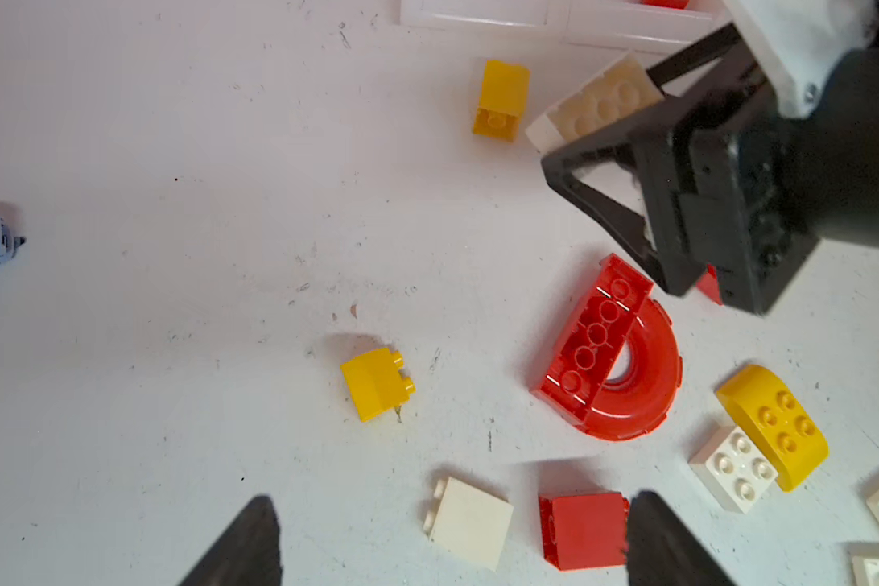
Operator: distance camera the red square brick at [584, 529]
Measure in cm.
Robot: 27.8 cm, roughly.
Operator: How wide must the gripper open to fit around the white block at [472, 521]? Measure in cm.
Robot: About 4.4 cm.
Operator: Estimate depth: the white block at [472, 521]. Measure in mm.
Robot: 289 mm.
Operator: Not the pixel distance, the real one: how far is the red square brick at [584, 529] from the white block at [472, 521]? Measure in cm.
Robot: approx 5.8 cm
